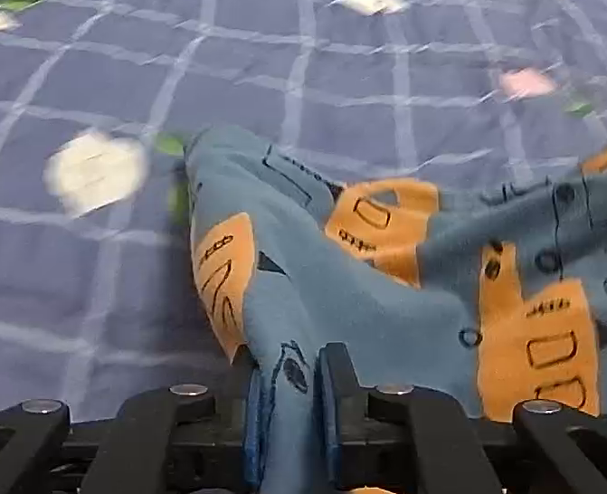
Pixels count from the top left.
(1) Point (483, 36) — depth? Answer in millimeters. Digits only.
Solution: 489
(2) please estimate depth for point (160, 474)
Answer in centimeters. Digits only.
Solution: 8
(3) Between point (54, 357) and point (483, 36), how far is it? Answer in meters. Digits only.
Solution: 0.40
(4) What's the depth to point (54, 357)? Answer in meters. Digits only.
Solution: 0.24
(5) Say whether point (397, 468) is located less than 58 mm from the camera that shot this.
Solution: no
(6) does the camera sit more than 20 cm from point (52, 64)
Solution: yes
